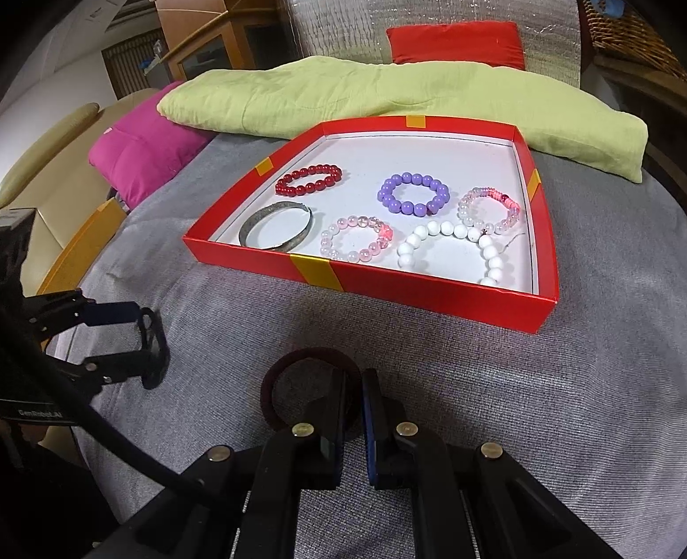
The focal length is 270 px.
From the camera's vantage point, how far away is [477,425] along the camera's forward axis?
9.6cm

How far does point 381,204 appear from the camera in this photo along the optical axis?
0.684 ft

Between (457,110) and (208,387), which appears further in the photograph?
(457,110)

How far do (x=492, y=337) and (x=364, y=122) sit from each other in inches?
12.65

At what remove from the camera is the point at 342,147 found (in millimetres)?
319

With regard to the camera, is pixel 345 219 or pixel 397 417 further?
pixel 345 219

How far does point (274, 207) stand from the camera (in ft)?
0.761

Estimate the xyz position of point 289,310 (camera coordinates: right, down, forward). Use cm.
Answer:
(-3.3, 1.8, 16.2)

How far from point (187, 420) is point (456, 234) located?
205 millimetres

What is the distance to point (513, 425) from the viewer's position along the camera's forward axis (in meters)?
0.090

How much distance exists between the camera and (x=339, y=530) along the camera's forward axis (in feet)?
0.253

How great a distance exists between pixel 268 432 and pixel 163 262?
22.8 cm

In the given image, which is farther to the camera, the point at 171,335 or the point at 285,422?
the point at 171,335

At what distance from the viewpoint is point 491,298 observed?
0.111m

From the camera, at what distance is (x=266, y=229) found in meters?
0.221

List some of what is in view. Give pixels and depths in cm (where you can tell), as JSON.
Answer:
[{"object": "grey cloth", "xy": [524, 414], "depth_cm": 9.2}, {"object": "silver bangle", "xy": [276, 228]}, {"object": "black cord hair tie", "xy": [155, 343]}, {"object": "red box", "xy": [435, 286], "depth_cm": 12.1}, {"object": "dark maroon hair band", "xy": [312, 374]}]

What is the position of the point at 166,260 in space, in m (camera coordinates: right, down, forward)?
(-0.192, -0.025, 0.251)

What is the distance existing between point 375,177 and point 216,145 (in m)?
0.430
